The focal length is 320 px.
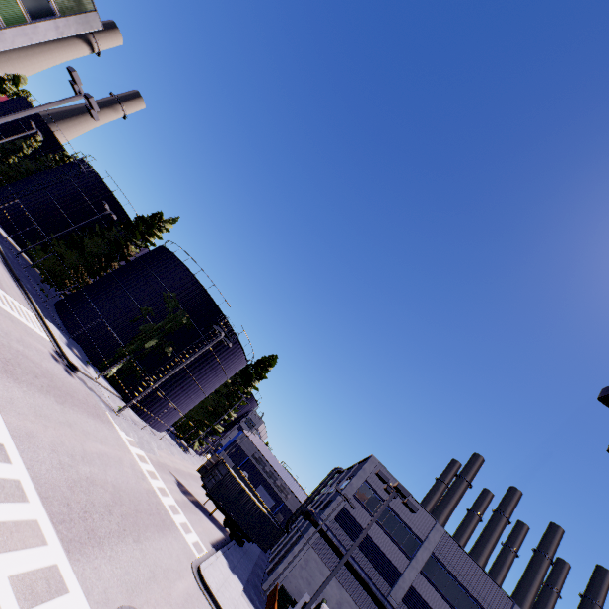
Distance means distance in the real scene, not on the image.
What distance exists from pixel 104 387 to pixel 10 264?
13037mm

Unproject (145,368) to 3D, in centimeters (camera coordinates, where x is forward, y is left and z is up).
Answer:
(2989, 1527, -605)

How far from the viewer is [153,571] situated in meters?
12.9

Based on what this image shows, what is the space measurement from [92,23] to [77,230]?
24407 mm

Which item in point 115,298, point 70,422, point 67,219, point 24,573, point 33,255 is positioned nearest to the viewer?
point 24,573

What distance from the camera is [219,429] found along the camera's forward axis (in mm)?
46365

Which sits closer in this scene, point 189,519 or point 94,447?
point 94,447

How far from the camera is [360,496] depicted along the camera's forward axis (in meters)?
31.3

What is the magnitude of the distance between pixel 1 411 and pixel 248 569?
25114 mm

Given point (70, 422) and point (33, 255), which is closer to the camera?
point (70, 422)

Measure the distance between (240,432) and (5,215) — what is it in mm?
61574

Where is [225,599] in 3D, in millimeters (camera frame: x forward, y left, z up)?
(17039, 4352, -16030)

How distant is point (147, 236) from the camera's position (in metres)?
38.5

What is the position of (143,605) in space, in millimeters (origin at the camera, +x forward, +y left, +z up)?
(10745, 5570, -10352)

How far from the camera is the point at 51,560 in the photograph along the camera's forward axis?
8498 millimetres

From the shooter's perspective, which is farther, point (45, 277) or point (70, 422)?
point (45, 277)

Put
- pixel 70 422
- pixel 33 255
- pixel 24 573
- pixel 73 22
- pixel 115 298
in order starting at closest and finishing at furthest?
pixel 24 573 < pixel 70 422 < pixel 73 22 < pixel 115 298 < pixel 33 255

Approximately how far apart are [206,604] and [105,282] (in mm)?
29042

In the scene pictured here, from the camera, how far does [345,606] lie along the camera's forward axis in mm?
26757

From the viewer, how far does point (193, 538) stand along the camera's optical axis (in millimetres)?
20404

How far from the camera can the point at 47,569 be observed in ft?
26.8

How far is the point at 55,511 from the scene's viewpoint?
10.0m

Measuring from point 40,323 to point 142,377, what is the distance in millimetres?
9665
